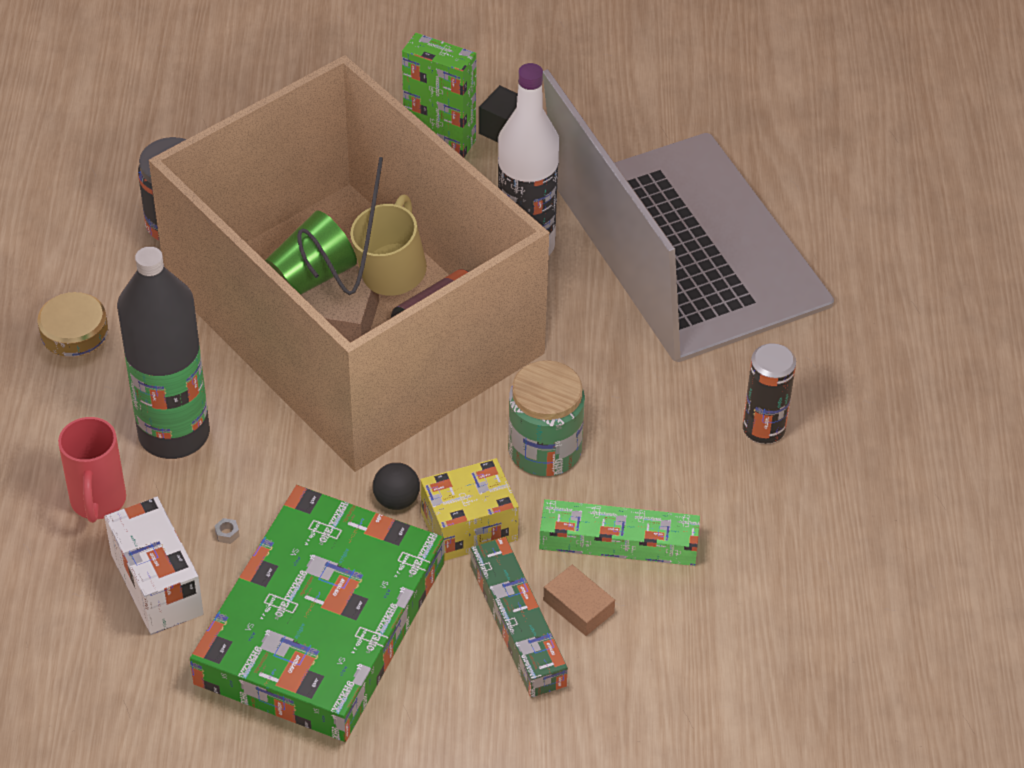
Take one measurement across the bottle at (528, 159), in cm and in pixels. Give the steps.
True size ≈ 7.4 cm
Endpoints: (498, 159), (557, 159)
Apparent size = 557 - 498 = 59 px
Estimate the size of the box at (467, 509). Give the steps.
True size ≈ 10.7 cm
Endpoints: (425, 521), (513, 497)
Apparent size = √((513 - 425)² + (521 - 497)²) = 91 px
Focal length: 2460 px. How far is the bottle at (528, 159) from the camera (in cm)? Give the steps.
Depth = focal length · true size / apparent size = 2460 · 7.4 / 59 = 308.5 cm
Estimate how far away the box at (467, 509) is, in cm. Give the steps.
Depth = focal length · true size / apparent size = 2460 · 10.7 / 91 = 289.3 cm
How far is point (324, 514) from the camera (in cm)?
285.2
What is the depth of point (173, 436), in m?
2.938
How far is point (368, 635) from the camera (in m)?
2.744
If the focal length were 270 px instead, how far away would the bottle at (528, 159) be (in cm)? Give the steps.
Depth = focal length · true size / apparent size = 270 · 7.4 / 59 = 33.9 cm
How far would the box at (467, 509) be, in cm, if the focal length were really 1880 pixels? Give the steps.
Depth = focal length · true size / apparent size = 1880 · 10.7 / 91 = 221.1 cm
